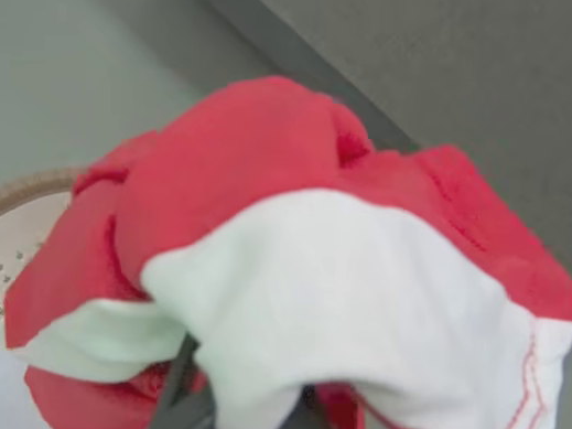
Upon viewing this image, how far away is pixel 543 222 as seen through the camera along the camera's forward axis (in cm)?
36.8

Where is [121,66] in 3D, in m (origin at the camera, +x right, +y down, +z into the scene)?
(-0.153, -0.137, 0.504)

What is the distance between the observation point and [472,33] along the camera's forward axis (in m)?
0.324

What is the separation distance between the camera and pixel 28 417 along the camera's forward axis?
30.2 cm

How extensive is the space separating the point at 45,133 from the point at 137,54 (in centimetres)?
12.1

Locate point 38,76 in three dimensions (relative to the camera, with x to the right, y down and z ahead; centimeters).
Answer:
(-22.1, -12.4, 47.5)

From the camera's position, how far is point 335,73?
412 mm

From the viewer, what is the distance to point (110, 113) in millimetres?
479

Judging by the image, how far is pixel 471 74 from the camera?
34.0cm

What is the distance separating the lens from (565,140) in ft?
1.069

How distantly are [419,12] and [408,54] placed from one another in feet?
0.093

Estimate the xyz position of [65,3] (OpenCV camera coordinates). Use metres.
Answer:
(-0.212, -0.203, 0.519)

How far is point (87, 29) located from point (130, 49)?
45 mm

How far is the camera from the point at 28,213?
0.277m

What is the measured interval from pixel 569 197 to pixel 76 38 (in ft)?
1.409

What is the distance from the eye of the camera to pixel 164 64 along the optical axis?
0.518m
